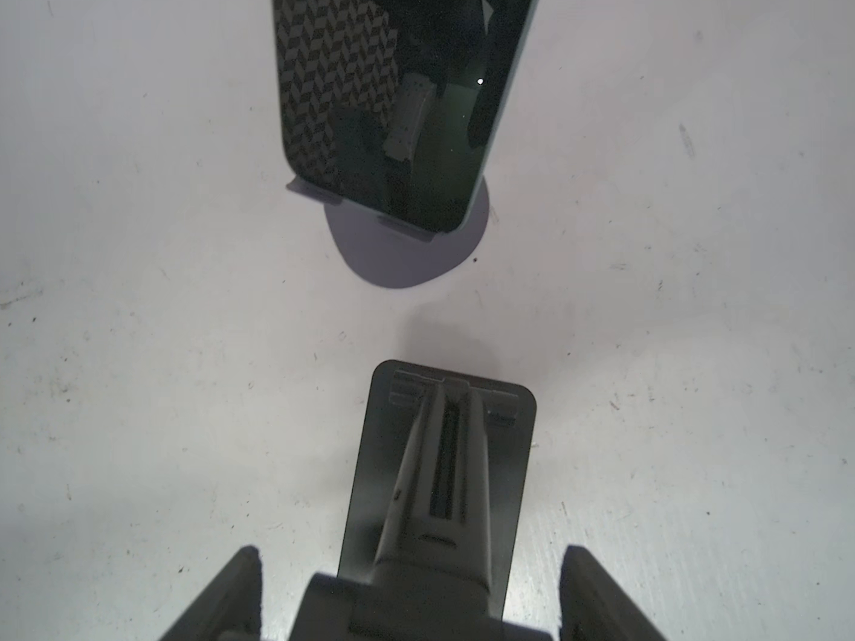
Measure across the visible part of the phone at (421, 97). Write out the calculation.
Actual size ≈ 6.9 cm
Endpoints: (280, 97), (504, 97)
Size in pixels = 504 - 280 = 224 px
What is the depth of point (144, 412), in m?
0.219
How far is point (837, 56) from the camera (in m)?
0.190
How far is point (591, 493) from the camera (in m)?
0.193
